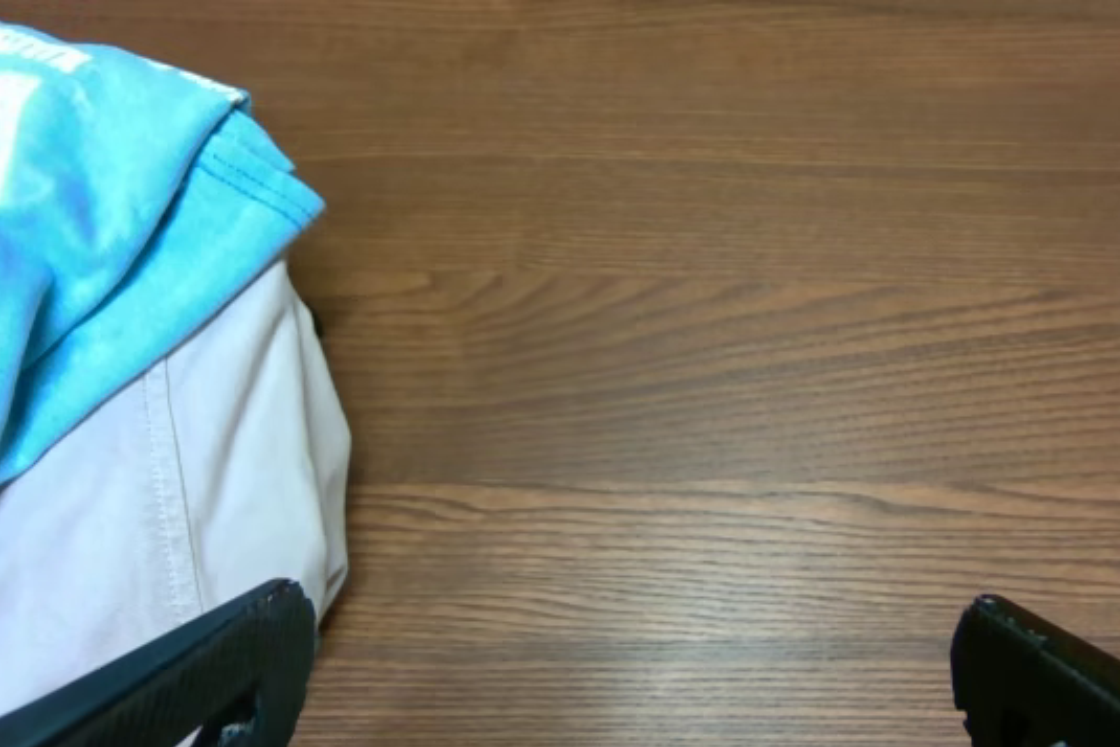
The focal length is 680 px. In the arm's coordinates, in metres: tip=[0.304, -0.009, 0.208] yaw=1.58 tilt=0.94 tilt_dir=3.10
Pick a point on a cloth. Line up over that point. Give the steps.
Cloth: pixel (141, 201)
Where the gripper would land: (600, 696)
Gap right in the image ≈ -0.175 m
Gap up in the image ≈ 0.156 m
Image right, in the arm's axes = (cos(yaw), sin(yaw)) = (cos(1.58), sin(1.58)) = (-0.009, 1.000)
Image up, in the arm's axes = (-sin(yaw), cos(yaw)) = (-1.000, -0.009)
Move = gap right · image right + gap up · image up = -0.175 · (-0.009, 1.000) + 0.156 · (-1.000, -0.009) = (-0.154, -0.176) m
Target = tip + move = (0.304, -0.009) + (-0.154, -0.176) = (0.150, -0.185) m
Length of the move = √((-0.154)² + (-0.176)²) = 0.234 m
Lined up before the move (within 0.02 m)? 0.234 ≥ 0.02, so no
